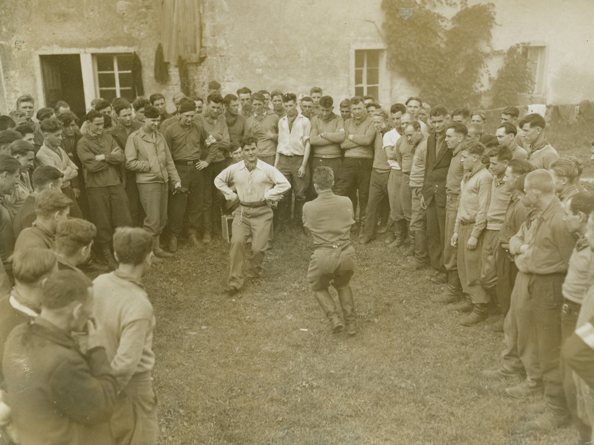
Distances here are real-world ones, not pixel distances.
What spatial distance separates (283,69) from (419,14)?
4032mm

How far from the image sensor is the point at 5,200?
510 centimetres

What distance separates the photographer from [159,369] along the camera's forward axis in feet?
17.5

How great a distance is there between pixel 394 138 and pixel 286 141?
72.3 inches

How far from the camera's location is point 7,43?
41.4 feet

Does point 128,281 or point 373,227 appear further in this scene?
point 373,227

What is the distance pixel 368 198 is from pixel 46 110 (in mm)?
5172

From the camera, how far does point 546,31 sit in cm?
1562

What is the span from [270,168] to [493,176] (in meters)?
2.98

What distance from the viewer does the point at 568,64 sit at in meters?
16.2

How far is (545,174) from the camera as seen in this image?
4359 mm

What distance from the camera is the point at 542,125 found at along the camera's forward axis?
659cm

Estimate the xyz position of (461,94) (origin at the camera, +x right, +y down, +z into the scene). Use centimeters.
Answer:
(463, -359, 1519)

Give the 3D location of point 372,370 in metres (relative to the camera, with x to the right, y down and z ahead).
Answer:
(0.74, 1.44, 5.25)

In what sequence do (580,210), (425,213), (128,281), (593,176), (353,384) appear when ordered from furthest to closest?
(593,176) > (425,213) > (353,384) > (580,210) > (128,281)

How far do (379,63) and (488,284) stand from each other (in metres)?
9.82

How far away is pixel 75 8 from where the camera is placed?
12.5 meters

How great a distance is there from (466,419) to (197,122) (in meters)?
6.14

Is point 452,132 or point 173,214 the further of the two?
point 173,214

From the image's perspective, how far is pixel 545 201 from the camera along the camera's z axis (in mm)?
4304

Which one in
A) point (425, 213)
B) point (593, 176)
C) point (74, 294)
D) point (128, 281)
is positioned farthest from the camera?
point (593, 176)

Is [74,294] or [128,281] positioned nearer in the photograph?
[74,294]

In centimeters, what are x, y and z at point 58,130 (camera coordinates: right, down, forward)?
(-302, -116, 685)
